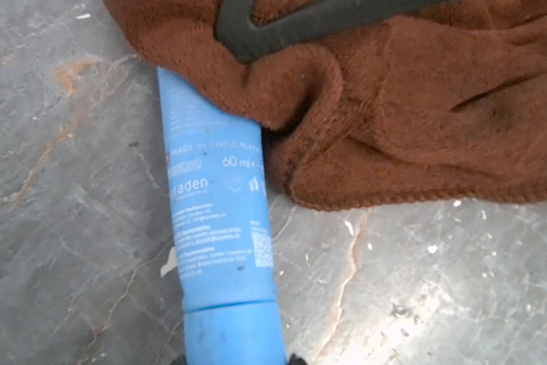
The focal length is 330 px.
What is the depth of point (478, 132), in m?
0.131
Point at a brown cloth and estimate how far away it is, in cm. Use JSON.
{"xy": [510, 96], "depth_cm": 13.3}
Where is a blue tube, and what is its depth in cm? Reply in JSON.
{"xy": [234, 337], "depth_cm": 8.3}
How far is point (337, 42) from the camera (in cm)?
10.9
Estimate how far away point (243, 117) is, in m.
0.112
